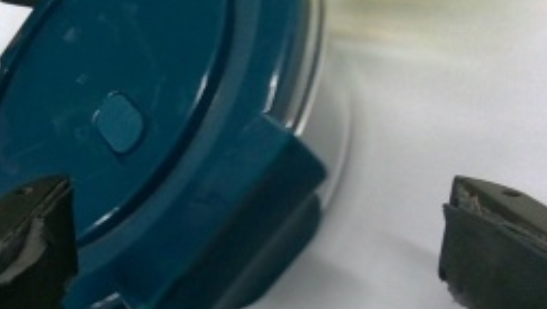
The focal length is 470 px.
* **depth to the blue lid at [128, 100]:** 12.8 centimeters
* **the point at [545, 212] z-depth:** 8.2 centimeters
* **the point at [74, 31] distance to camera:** 16.0 centimeters
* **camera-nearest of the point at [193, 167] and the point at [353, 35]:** the point at [193, 167]
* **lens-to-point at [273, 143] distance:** 9.8 centimeters
